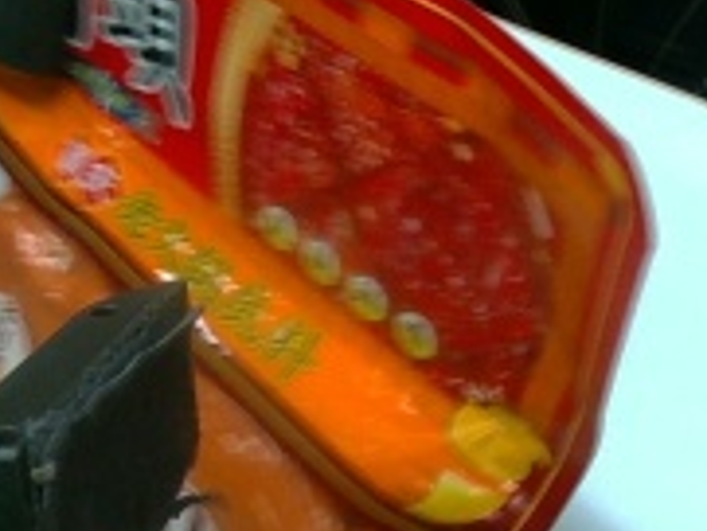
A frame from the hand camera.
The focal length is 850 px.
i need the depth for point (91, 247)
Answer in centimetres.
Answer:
Close to 19 centimetres.
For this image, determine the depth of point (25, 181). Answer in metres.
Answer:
I'd estimate 0.20 metres.
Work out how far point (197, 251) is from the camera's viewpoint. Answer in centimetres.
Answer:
Somewhere near 17 centimetres.
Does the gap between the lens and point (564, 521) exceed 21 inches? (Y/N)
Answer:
N
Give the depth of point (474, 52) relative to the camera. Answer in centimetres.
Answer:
12 centimetres, roughly.
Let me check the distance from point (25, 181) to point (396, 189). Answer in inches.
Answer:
My estimate is 4 inches.
